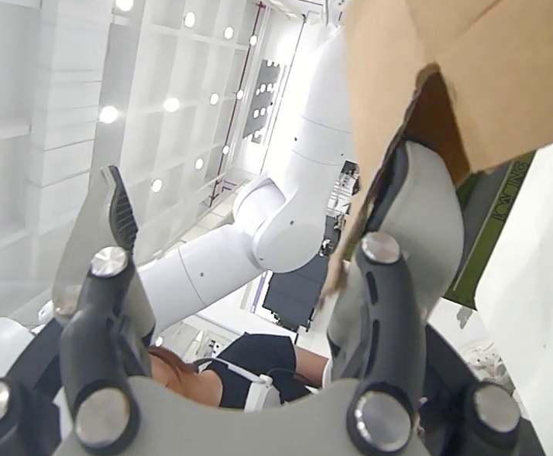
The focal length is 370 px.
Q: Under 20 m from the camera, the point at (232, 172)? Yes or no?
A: yes
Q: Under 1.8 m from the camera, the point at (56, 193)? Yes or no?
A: no
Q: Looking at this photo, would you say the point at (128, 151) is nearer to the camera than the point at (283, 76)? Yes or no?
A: yes
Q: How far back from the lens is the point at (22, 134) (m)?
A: 3.8
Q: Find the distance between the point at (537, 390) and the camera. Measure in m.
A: 0.4
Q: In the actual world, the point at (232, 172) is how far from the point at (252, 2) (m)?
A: 3.1
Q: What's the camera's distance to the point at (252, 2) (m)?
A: 5.9
